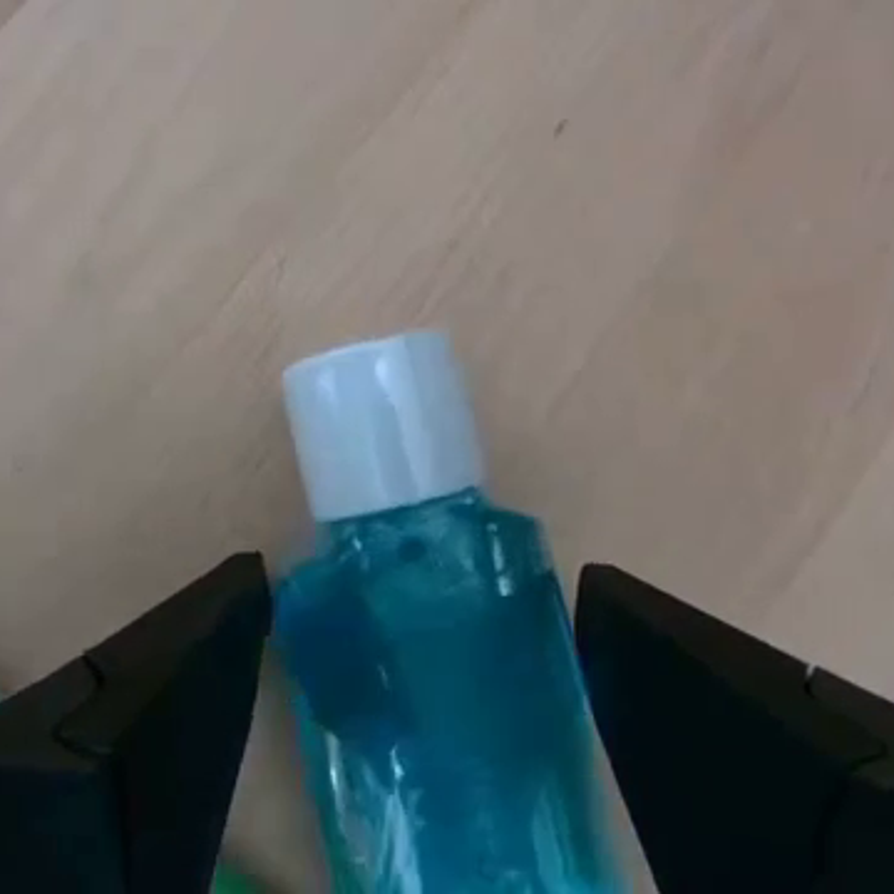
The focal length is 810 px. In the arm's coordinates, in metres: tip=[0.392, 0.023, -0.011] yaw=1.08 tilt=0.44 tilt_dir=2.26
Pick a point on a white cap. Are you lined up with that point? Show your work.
White cap: pixel (386, 425)
Where the gripper would land: (417, 594)
Error right in the picture ≈ -0.008 m
Error up in the picture ≈ 0.021 m
Picture right, in the arm's axes = (cos(yaw), sin(yaw)) = (cos(1.08), sin(1.08)) = (0.471, 0.882)
Picture up, in the arm's axes = (-sin(yaw), cos(yaw)) = (-0.882, 0.471)
Move = error right × picture right + error up × picture up = -0.008 × (0.471, 0.882) + 0.021 × (-0.882, 0.471) = (-0.022, 0.003) m
Goal = tip + move = (0.392, 0.023) + (-0.022, 0.003) = (0.370, 0.026) m
Distance to move = √((-0.022)² + 0.003²) = 0.022 m
Lined up (within 0.02 m)? 0.022 ≥ 0.02, so no
